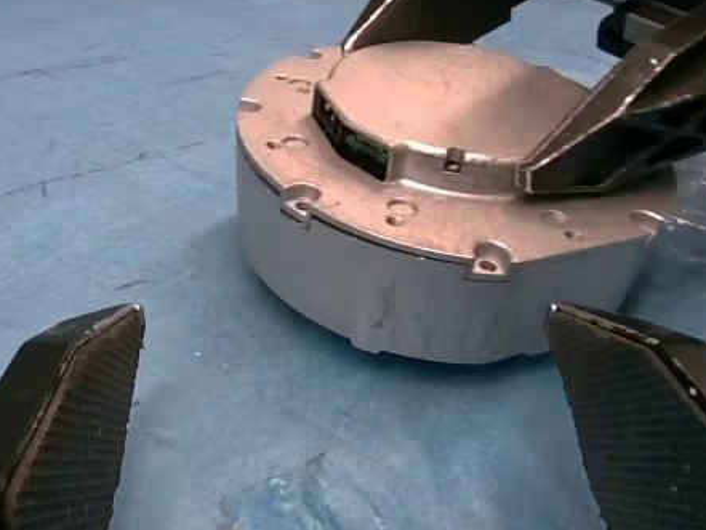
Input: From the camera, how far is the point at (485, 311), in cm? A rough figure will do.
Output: 12 cm
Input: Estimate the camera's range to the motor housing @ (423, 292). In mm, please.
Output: 114 mm
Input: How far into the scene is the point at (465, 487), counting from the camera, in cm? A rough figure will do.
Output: 11 cm
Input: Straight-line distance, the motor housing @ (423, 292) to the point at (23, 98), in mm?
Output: 176 mm
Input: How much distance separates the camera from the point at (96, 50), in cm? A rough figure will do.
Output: 26 cm
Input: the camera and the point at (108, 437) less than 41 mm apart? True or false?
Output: false
